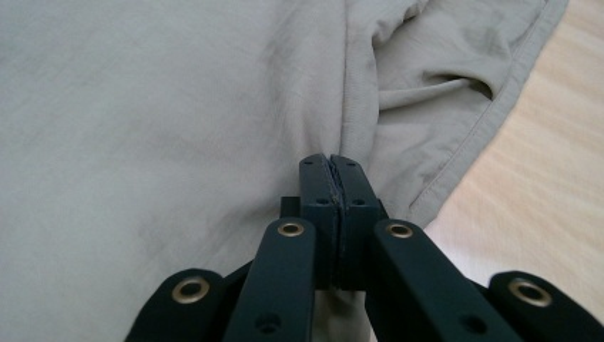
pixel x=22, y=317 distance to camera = 89 millimetres
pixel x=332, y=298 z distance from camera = 88 millimetres
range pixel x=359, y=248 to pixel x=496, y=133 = 95 millimetres
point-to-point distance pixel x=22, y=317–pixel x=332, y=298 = 90 millimetres
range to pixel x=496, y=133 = 133 millimetres
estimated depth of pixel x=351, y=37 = 158 millimetres
